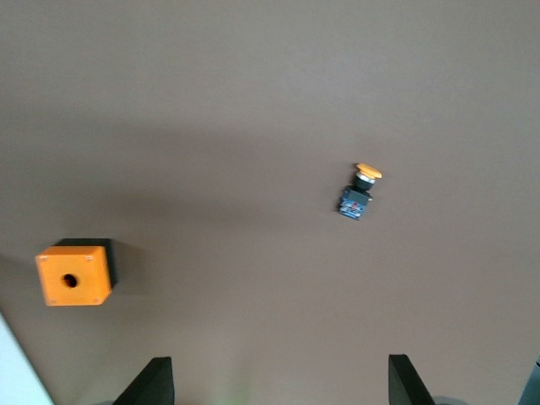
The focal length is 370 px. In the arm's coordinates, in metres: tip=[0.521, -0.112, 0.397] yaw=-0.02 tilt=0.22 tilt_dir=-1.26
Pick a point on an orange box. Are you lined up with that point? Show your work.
Orange box: pixel (74, 272)
Spot straight below the gripper: (274, 182)
Error right in the image ≈ -0.276 m
Error up in the image ≈ -0.102 m
Image right, in the arm's axes = (cos(yaw), sin(yaw)) = (cos(-0.02), sin(-0.02)) = (1.000, -0.020)
Image up, in the arm's axes = (-sin(yaw), cos(yaw)) = (0.020, 1.000)
Move = error right × image right + error up × image up = -0.276 × (1.000, -0.020) + (-0.102) × (0.020, 1.000) = (-0.278, -0.096) m
New position = tip + move = (0.521, -0.112) + (-0.278, -0.096) = (0.243, -0.208) m
Length of the move = √((-0.278)² + (-0.096)²) = 0.294 m
Lined up (within 0.02 m)? 0.294 ≥ 0.02, so no
